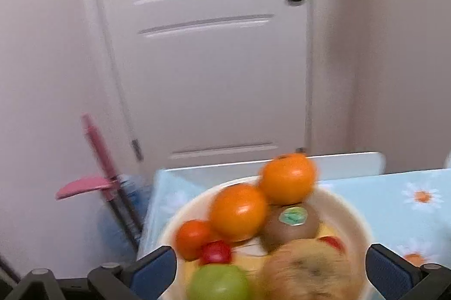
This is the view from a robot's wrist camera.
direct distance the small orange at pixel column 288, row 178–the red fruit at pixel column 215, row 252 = 10 cm.
